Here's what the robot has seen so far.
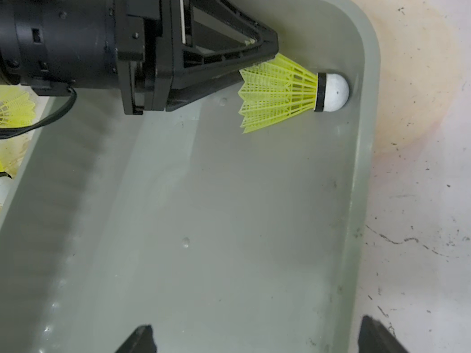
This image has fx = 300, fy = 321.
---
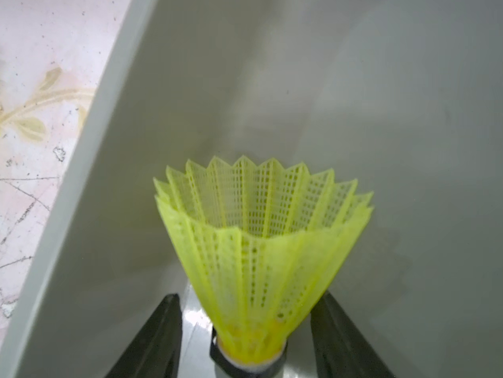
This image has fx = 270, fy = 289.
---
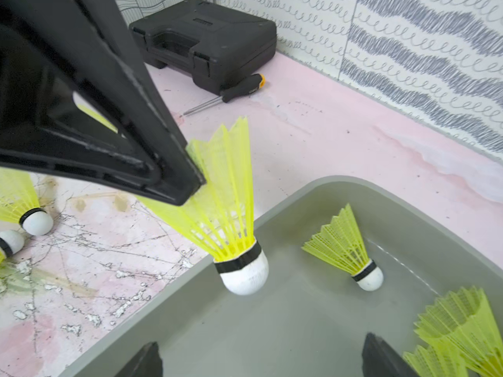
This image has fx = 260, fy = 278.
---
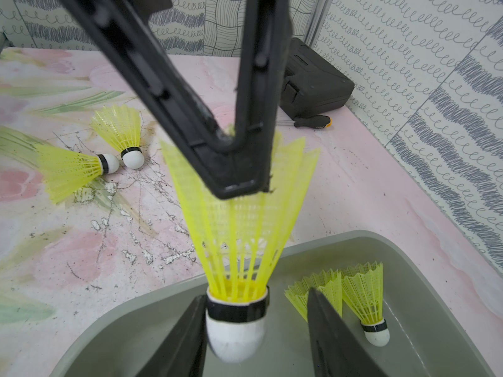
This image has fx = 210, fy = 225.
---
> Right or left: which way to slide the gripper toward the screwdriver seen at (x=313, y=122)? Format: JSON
{"value": "right"}
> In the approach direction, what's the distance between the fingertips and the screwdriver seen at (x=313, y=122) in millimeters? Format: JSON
{"value_mm": 401}
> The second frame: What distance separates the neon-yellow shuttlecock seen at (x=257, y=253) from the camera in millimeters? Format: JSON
{"value_mm": 68}
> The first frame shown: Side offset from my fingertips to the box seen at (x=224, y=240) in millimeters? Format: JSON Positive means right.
{"right_mm": -25}
